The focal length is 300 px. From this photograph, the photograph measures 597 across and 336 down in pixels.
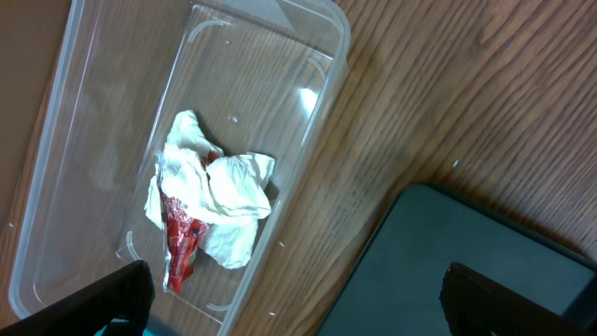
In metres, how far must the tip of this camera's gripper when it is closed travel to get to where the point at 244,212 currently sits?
0.17

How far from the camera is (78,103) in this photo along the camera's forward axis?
231 millimetres

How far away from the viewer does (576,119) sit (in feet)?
0.70

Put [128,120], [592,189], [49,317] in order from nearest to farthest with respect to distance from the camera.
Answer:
1. [49,317]
2. [592,189]
3. [128,120]

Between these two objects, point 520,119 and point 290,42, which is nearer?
point 520,119

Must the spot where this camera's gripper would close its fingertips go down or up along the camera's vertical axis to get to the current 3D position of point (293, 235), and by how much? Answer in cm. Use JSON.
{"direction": "down", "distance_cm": 3.0}

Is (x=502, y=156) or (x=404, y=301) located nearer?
(x=502, y=156)

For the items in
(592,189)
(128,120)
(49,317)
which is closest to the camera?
(49,317)

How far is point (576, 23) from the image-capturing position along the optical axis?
0.678 ft

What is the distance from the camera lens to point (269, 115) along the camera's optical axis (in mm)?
277

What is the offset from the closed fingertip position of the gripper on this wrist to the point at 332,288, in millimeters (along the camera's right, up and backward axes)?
(35, -79, -187)

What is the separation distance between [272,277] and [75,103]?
22.6 cm

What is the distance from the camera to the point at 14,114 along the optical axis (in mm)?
338

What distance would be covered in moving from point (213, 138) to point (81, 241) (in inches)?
6.61

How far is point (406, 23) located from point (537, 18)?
0.289 ft

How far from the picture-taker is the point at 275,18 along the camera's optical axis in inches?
9.31

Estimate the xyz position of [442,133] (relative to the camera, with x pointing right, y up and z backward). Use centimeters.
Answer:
(11.6, 2.7, -23.9)

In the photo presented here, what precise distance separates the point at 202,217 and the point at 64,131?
0.411 feet

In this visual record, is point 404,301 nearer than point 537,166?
No

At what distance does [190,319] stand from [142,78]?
0.26m

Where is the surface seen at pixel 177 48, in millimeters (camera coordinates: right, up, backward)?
(-115, 115, -292)

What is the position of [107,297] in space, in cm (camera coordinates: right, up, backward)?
(-4.6, -3.2, -7.4)

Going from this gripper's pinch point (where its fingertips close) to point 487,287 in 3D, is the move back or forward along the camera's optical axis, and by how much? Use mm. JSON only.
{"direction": "back", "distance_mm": 21}

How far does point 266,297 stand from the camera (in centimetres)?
30.3

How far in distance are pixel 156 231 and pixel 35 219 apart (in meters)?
0.11

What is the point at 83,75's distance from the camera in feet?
0.74

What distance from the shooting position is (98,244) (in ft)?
1.07
